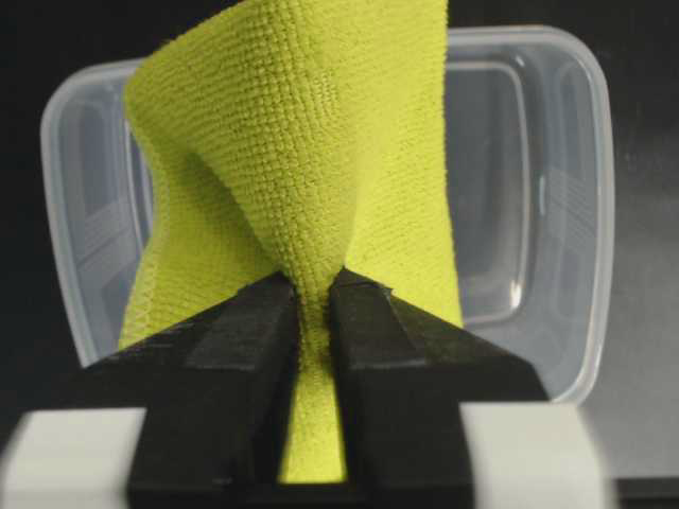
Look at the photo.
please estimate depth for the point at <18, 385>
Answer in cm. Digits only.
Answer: 31.1
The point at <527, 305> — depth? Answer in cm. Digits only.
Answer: 29.5
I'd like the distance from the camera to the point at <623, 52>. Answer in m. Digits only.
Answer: 0.277
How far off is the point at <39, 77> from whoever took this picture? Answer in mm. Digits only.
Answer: 279
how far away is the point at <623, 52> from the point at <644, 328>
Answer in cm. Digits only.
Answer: 12.2
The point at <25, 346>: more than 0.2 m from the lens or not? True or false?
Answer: true
